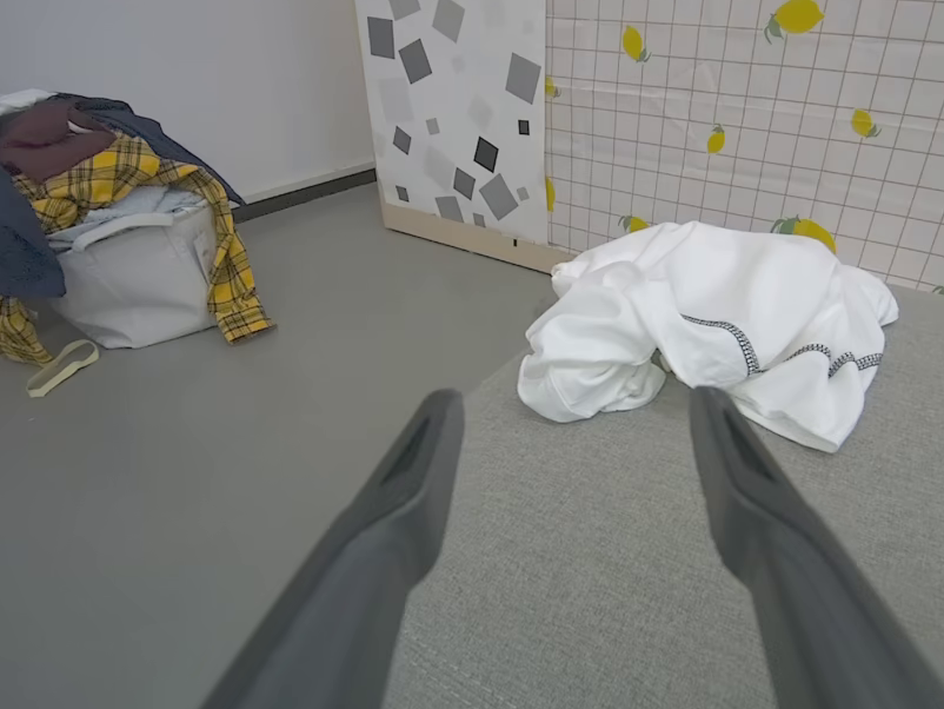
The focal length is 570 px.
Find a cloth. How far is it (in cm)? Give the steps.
Pixel: (51, 137)
Edges: (2, 164), (88, 115)
Span in the image = sqrt((88 - 2)**2 + (164 - 115)**2) = 99 px
True span ~ 15.3 cm
Depth = focal length * true span / span in the image = 570 * 15.3 / 99 = 88.1 cm
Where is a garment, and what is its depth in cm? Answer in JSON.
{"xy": [762, 317], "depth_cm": 35.8}
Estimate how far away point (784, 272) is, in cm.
38.7
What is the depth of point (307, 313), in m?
1.252
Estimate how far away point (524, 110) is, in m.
1.206
